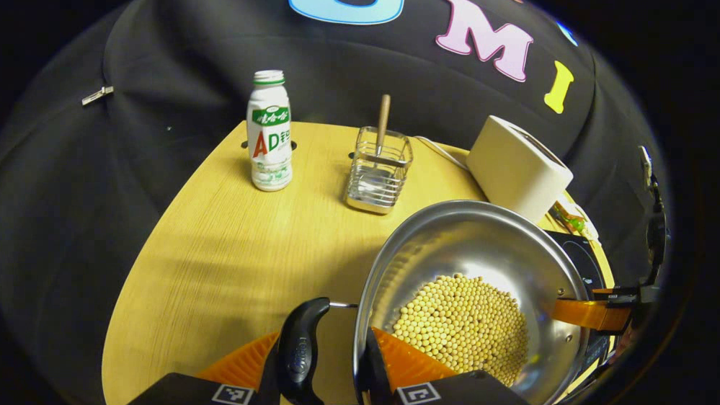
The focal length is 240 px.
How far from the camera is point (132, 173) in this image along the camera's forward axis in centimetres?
42.6

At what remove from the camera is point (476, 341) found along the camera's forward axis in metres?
0.170

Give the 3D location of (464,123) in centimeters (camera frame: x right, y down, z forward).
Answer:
(33.3, -28.3, 63.3)

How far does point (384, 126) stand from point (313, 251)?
22.7 cm

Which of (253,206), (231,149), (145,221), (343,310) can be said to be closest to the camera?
(343,310)

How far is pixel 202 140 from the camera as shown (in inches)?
21.23

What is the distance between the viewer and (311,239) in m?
0.270

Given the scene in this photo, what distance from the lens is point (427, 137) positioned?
2.208ft

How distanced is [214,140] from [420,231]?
0.642 meters

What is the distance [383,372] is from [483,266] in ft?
0.679

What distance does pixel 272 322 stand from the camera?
0.582 ft

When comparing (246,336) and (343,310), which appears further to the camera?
(343,310)

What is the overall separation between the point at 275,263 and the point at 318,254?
0.167 ft

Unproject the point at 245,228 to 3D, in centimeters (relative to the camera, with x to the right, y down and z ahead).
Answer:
(-14.1, 3.5, 25.8)

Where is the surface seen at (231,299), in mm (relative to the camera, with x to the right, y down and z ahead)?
(-125, 108, 183)

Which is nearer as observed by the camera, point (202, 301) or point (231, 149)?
point (202, 301)

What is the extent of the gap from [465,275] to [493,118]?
40.2 centimetres

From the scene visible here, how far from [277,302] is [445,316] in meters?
0.168

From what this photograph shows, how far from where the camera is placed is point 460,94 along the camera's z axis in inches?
22.33

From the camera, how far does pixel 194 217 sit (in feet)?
0.823

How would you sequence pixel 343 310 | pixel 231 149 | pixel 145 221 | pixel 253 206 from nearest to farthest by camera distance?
pixel 343 310
pixel 253 206
pixel 231 149
pixel 145 221

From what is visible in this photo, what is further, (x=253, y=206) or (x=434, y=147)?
(x=434, y=147)

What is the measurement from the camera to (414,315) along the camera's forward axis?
0.185 metres
